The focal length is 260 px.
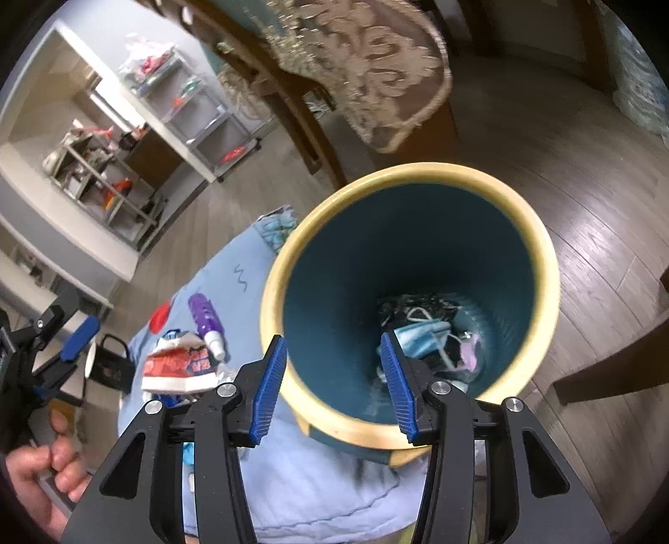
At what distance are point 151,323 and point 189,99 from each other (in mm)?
1289

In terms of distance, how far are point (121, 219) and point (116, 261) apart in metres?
0.589

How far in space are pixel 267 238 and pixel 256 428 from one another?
13.39 inches

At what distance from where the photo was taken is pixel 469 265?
0.299m

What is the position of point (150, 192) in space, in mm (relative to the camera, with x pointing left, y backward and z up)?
(1957, -2102, 890)

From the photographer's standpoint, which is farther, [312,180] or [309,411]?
[312,180]

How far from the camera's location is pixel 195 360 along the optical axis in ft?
0.887

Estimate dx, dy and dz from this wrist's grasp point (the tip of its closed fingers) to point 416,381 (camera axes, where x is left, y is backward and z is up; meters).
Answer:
(-0.027, 0.047, 0.000)

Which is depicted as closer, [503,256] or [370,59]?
[370,59]

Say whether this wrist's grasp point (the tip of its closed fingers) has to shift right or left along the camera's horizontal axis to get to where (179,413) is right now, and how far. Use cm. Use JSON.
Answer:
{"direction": "left", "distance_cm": 5.4}

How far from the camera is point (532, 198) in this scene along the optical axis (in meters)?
0.424

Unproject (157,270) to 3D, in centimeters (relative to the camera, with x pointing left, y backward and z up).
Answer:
(110.9, -132.9, 4.0)

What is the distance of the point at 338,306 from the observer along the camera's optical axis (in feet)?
1.095

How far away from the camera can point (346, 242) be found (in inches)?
11.97

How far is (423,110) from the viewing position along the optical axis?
19.3 centimetres

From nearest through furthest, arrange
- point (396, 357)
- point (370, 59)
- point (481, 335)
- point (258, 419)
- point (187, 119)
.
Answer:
1. point (258, 419)
2. point (396, 357)
3. point (370, 59)
4. point (481, 335)
5. point (187, 119)

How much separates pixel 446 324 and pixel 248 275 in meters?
0.269

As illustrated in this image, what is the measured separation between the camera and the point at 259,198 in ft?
3.273

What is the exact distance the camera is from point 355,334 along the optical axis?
363 mm

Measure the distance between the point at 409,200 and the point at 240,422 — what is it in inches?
10.36

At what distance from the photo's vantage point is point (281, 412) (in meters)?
0.210

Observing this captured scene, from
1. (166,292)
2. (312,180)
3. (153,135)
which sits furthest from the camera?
(153,135)

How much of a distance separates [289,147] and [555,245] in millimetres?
1159

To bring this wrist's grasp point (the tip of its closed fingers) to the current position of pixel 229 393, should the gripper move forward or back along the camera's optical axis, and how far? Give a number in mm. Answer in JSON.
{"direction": "back", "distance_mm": 56}

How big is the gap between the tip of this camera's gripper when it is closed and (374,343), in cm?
27.6

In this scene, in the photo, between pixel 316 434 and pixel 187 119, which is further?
pixel 187 119

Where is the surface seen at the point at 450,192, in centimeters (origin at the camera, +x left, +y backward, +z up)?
(-11.5, -23.0, 8.4)
